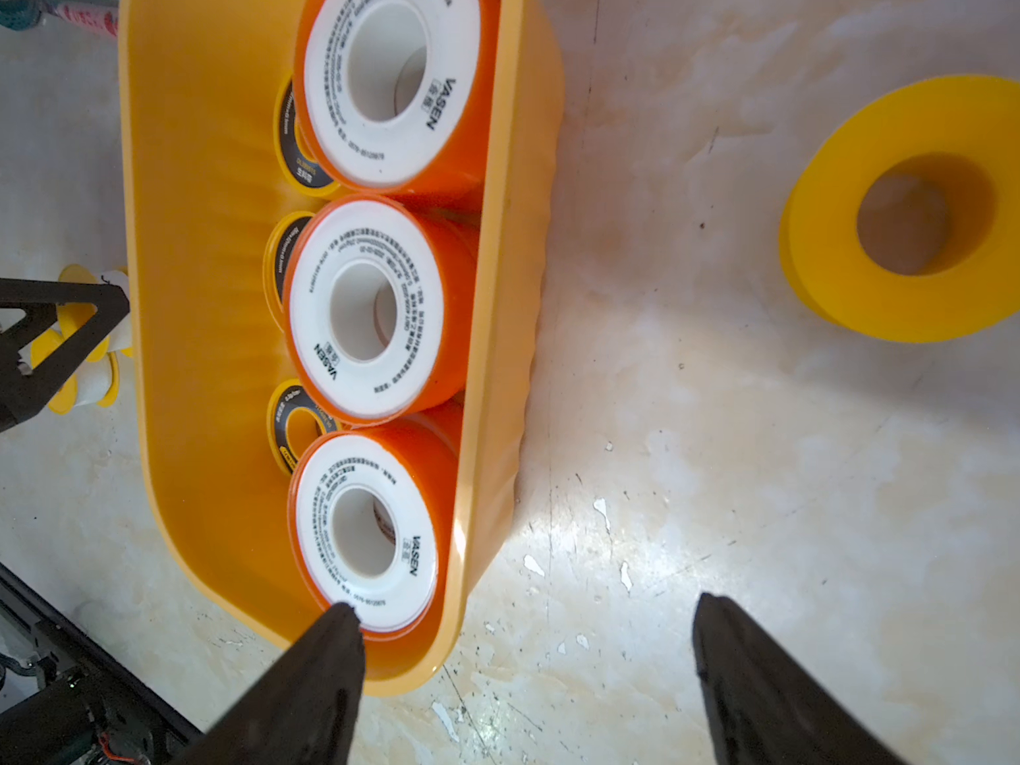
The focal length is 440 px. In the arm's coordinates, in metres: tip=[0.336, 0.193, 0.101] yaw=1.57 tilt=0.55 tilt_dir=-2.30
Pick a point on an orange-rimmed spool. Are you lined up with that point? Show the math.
Orange-rimmed spool: pixel (375, 478)
Spot straight below the gripper: (627, 489)
Gap right in the image ≈ -0.080 m
Gap up in the image ≈ 0.008 m
Image right, in the arm's axes = (cos(yaw), sin(yaw)) = (cos(1.57), sin(1.57)) = (0.001, 1.000)
Image up, in the arm's axes = (-sin(yaw), cos(yaw)) = (-1.000, 0.001)
Move = gap right * image right + gap up * image up = -0.080 * (0.001, 1.000) + 0.008 * (-1.000, 0.001) = (-0.008, -0.080) m
Target = tip + move = (0.336, 0.193) + (-0.008, -0.080) = (0.328, 0.113) m
Distance to move = sqrt((-0.008)^2 + (-0.080)^2) = 0.080 m
Lined up (within 0.02 m)? 0.080 >= 0.02, so no
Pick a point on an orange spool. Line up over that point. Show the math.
Orange spool: pixel (379, 278)
Spot straight below the gripper: (627, 489)
Gap right in the image ≈ -0.078 m
Gap up in the image ≈ 0.075 m
Image right, in the arm's axes = (cos(yaw), sin(yaw)) = (cos(1.57), sin(1.57)) = (0.001, 1.000)
Image up, in the arm's axes = (-sin(yaw), cos(yaw)) = (-1.000, 0.001)
Move = gap right * image right + gap up * image up = -0.078 * (0.001, 1.000) + 0.075 * (-1.000, 0.001) = (-0.075, -0.078) m
Target = tip + move = (0.336, 0.193) + (-0.075, -0.078) = (0.261, 0.115) m
Distance to move = sqrt((-0.075)^2 + (-0.078)^2) = 0.108 m
Already lined up (within 0.02 m)? 0.108 >= 0.02, so no
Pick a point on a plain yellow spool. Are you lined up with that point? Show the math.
Plain yellow spool: pixel (986, 138)
Spot straight below the gripper: (627, 489)
Gap right in the image ≈ 0.087 m
Gap up in the image ≈ 0.101 m
Image right, in the arm's axes = (cos(yaw), sin(yaw)) = (cos(1.57), sin(1.57)) = (0.001, 1.000)
Image up, in the arm's axes = (-sin(yaw), cos(yaw)) = (-1.000, 0.001)
Move = gap right * image right + gap up * image up = 0.087 * (0.001, 1.000) + 0.101 * (-1.000, 0.001) = (-0.101, 0.087) m
Target = tip + move = (0.336, 0.193) + (-0.101, 0.087) = (0.235, 0.280) m
Distance to move = sqrt((-0.101)^2 + 0.087^2) = 0.133 m
Lined up (within 0.02 m)? 0.133 >= 0.02, so no
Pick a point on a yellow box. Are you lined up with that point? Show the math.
Yellow box: pixel (203, 50)
Spot straight below the gripper: (627, 489)
Gap right in the image ≈ -0.163 m
Gap up in the image ≈ 0.162 m
Image right, in the arm's axes = (cos(yaw), sin(yaw)) = (cos(1.57), sin(1.57)) = (0.001, 1.000)
Image up, in the arm's axes = (-sin(yaw), cos(yaw)) = (-1.000, 0.001)
Move = gap right * image right + gap up * image up = -0.163 * (0.001, 1.000) + 0.162 * (-1.000, 0.001) = (-0.162, -0.163) m
Target = tip + move = (0.336, 0.193) + (-0.162, -0.163) = (0.174, 0.030) m
Distance to move = sqrt((-0.162)^2 + (-0.163)^2) = 0.230 m
Lined up (within 0.02 m)? 0.230 >= 0.02, so no
